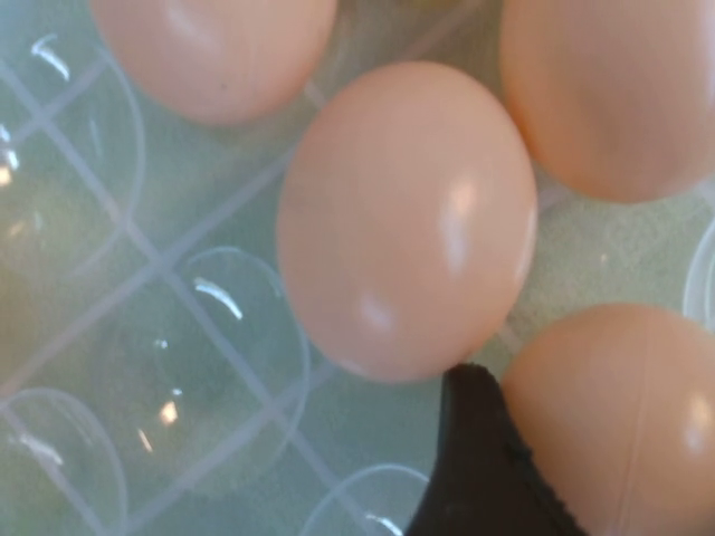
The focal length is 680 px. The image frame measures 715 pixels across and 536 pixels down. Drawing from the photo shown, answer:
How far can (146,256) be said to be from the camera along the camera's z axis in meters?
0.149

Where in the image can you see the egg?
(404, 218)

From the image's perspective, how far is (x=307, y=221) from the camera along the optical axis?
11.1cm

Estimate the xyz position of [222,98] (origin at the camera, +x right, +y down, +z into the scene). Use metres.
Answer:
(-0.023, -0.030, 0.116)

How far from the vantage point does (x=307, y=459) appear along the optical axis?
0.480 ft

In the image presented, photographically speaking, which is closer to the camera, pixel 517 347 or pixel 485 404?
pixel 485 404

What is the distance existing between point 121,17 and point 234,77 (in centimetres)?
2.2

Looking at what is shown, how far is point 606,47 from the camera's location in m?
0.100

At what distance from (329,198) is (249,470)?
70 mm

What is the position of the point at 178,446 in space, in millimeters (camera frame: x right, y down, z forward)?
(-39, 38, 149)

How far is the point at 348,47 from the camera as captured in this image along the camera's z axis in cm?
14.2

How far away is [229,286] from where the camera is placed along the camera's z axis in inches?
5.79

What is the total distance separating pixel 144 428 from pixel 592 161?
0.107m

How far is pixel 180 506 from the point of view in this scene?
0.149 m

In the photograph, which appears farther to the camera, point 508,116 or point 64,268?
point 64,268

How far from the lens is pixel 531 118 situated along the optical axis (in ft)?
0.366

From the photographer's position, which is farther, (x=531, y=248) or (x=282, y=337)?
(x=282, y=337)

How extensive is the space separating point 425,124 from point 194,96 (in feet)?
0.133
